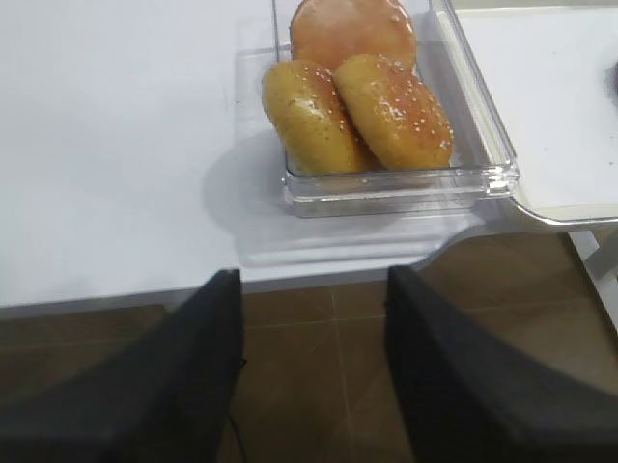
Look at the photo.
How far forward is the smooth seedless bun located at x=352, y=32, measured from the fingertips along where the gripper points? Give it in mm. 267 mm
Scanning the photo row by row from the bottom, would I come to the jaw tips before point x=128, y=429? No
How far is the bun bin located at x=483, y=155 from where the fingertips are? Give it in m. 0.221 m
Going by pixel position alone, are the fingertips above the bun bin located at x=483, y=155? No
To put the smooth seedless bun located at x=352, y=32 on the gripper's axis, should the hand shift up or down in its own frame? Up
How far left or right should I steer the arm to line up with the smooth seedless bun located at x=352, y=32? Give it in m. Right 0.033 m
